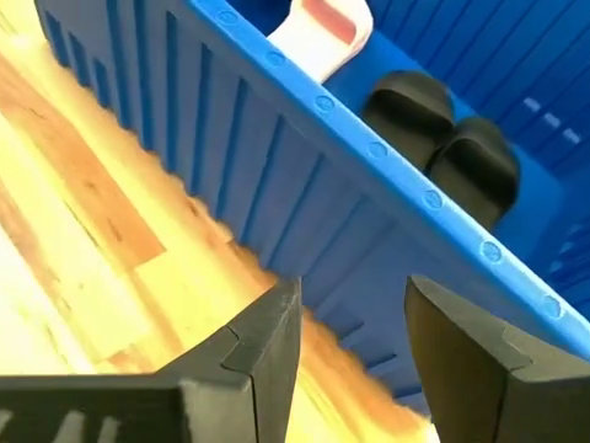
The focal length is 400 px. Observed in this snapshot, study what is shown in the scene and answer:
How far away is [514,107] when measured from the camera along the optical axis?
1.820 feet

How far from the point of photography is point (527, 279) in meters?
0.167

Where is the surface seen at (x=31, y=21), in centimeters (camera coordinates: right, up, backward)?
(-28.4, 21.6, -44.9)

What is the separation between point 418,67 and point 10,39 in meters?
0.517

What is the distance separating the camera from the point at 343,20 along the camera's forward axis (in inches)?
19.38

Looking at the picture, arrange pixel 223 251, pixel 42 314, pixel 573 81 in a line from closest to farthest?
pixel 42 314
pixel 223 251
pixel 573 81

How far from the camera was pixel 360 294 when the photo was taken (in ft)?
0.892

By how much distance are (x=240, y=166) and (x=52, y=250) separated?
16.4cm

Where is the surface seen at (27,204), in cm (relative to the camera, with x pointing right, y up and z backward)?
(-21.5, 1.3, -33.5)

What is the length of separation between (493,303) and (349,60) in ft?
1.544

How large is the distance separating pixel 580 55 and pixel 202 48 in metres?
0.483

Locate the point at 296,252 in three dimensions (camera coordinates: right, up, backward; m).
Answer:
(0.002, -0.024, -0.306)

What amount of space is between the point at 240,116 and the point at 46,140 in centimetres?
22.5

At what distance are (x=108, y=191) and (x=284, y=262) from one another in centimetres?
17.0

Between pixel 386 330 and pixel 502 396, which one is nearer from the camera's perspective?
pixel 502 396

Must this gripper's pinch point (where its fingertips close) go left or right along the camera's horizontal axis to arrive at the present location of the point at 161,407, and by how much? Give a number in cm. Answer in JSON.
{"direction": "left", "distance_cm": 3.0}

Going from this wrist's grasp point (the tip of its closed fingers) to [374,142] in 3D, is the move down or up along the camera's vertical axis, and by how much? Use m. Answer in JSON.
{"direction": "up", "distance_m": 0.057}

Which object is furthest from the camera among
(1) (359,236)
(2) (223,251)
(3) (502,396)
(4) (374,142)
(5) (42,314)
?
(2) (223,251)

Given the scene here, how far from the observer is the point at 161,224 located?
361 mm

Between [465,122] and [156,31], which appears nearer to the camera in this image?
[156,31]

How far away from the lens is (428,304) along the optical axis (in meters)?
0.086

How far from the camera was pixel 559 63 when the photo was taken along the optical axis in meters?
0.489

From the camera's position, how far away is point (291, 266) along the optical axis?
0.327 meters

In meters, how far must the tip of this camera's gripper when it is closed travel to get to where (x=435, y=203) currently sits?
0.088

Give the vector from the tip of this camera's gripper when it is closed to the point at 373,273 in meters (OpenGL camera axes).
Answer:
(0.031, -0.013, -0.138)

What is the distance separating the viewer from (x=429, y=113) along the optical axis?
0.491m

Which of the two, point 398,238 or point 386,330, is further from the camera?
point 386,330
